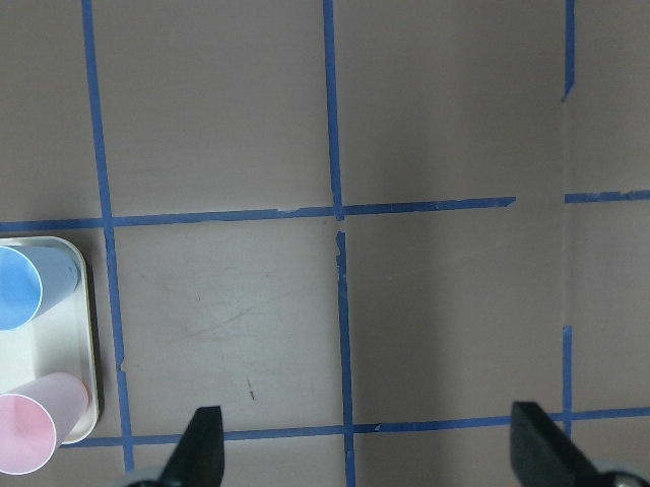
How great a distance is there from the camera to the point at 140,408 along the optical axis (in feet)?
1.67

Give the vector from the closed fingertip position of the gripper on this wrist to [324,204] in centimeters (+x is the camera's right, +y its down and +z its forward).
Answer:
(-1.7, -9.9, 33.0)

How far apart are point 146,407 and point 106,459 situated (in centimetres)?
7.6

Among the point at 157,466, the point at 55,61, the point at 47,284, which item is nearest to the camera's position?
the point at 47,284

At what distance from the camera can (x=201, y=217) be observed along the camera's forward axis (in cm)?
49.0

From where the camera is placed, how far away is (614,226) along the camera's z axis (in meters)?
0.50

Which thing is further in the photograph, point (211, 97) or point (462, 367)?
point (462, 367)

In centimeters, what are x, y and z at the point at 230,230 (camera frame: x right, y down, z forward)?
(-10.4, -1.3, 49.2)

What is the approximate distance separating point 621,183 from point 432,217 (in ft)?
0.67

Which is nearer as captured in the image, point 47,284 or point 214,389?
point 47,284

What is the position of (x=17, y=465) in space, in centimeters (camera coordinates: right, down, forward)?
(-28.4, 20.3, 42.5)

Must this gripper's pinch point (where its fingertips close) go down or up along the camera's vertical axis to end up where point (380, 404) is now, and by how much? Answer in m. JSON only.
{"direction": "down", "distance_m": 0.118}

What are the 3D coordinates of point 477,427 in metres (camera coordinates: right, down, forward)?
(0.164, 0.205, 0.518)

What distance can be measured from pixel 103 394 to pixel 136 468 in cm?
9.1

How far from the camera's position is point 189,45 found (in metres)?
0.47

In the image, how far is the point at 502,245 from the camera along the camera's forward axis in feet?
1.63

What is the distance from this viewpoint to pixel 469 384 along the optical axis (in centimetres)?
51.3

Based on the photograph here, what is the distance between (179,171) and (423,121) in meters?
0.26

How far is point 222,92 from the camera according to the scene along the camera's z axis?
1.566 feet

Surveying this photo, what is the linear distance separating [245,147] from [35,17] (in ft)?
0.80

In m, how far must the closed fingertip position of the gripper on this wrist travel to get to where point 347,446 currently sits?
0.39

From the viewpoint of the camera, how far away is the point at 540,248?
0.50 metres

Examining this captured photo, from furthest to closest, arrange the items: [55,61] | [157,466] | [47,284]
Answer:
[157,466], [55,61], [47,284]

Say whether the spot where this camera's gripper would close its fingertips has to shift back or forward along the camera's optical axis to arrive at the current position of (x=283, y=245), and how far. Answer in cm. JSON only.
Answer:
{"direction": "forward", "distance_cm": 33.4}

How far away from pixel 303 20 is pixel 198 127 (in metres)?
0.15

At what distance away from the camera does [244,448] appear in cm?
51.6
